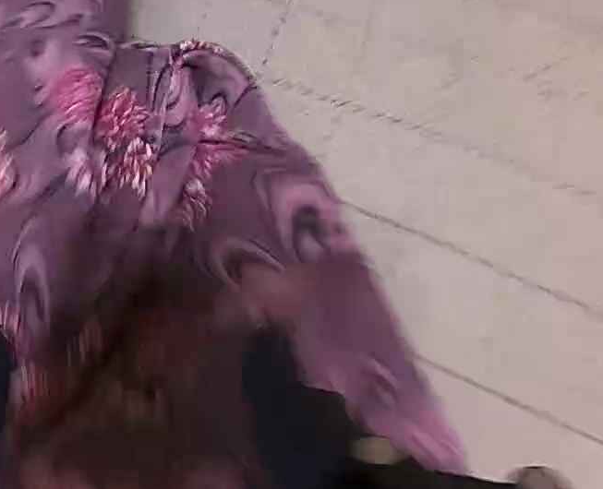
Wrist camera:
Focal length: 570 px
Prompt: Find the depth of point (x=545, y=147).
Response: 17.5 centimetres

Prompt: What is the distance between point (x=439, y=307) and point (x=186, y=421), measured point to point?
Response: 8.3 centimetres

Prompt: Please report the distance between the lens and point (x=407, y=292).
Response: 17.0 centimetres

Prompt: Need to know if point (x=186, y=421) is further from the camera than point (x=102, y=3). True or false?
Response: false

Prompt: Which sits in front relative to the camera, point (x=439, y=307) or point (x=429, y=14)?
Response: point (x=439, y=307)

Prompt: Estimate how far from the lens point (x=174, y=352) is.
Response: 17.7 centimetres

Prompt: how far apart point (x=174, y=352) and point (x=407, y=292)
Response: 7.5 centimetres

